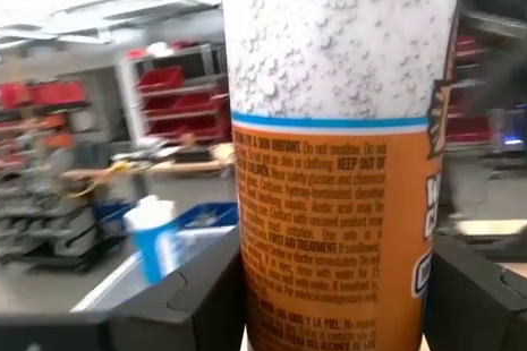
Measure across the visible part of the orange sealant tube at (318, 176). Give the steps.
Real size ≈ 4.0 cm
Edges: (236, 176), (440, 176)
Size in the image = 440 - 236 = 204 px
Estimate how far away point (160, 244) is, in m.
0.411
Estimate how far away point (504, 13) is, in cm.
23.2
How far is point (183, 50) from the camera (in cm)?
481.7
